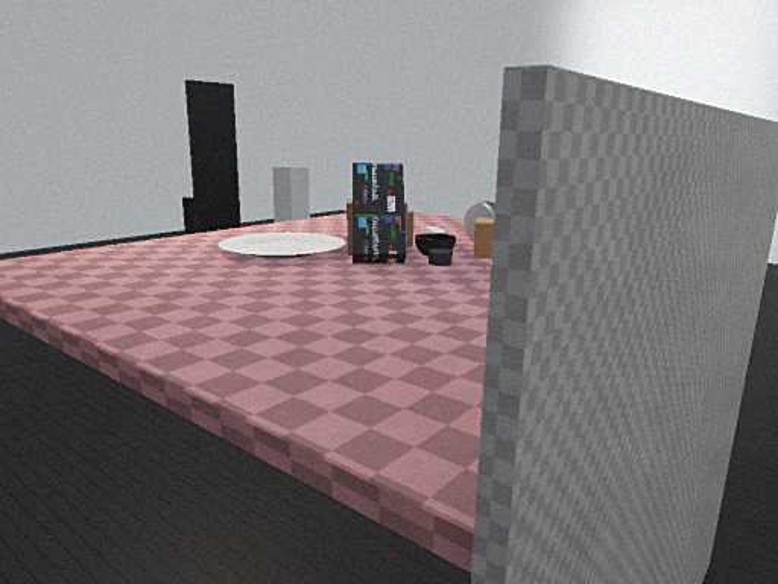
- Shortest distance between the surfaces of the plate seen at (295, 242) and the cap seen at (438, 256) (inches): 7
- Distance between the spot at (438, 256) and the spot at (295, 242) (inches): 13
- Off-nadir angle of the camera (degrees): 75
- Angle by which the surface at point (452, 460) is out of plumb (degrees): 90
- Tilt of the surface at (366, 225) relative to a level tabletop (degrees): 52
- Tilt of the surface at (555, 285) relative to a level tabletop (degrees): 90
